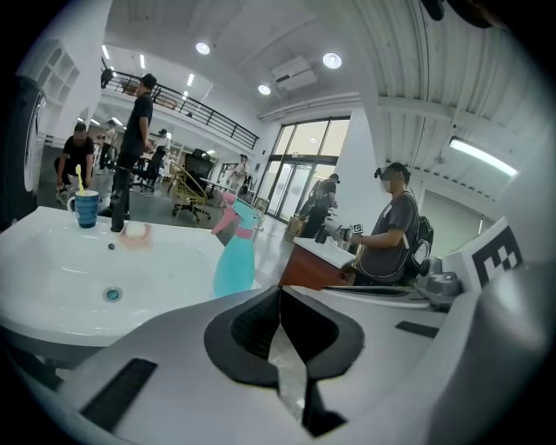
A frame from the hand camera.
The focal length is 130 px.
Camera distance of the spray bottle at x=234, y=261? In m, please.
0.23
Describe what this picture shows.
A wide-angle view from above a gripper shows a white sink with a striped cup and a teal and pink spray bottle, while several people stand or work in a large bright room with a balcony behind.
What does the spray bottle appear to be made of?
Plastic
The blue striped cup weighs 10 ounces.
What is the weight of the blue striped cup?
10 ounces
